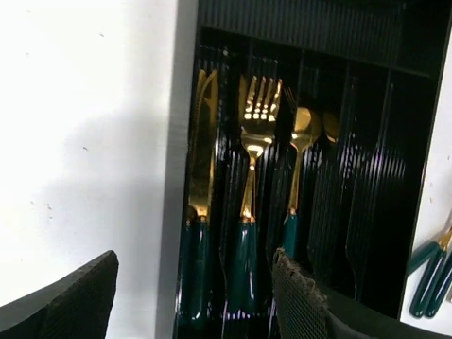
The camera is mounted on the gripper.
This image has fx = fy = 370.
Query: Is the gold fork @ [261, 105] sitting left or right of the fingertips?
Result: right
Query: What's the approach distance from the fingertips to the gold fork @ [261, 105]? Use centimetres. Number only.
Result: 14.4
